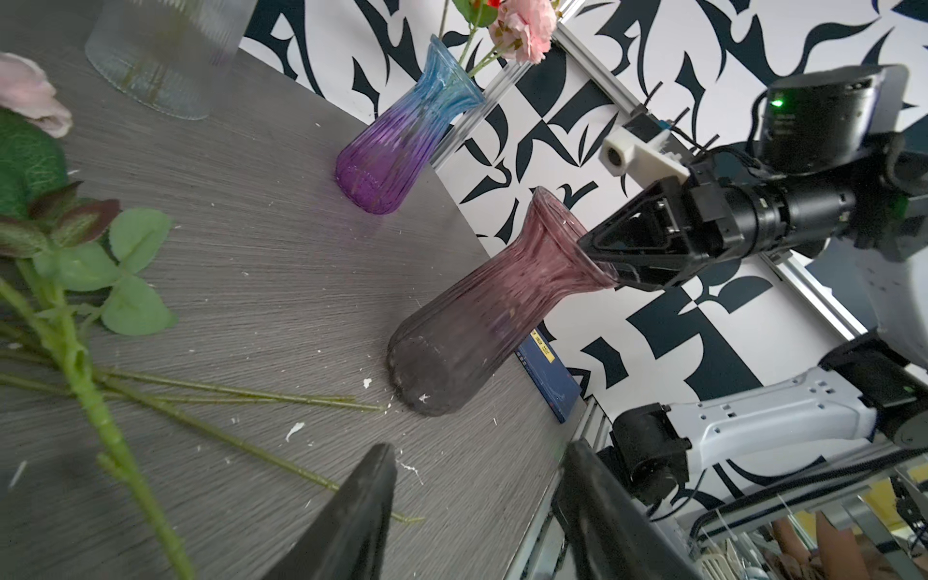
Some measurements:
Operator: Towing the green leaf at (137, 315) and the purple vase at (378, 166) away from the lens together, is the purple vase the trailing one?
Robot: no
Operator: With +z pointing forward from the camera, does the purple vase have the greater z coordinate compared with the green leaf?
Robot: yes
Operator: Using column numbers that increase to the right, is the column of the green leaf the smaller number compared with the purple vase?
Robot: yes
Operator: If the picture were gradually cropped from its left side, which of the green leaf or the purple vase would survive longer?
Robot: the purple vase
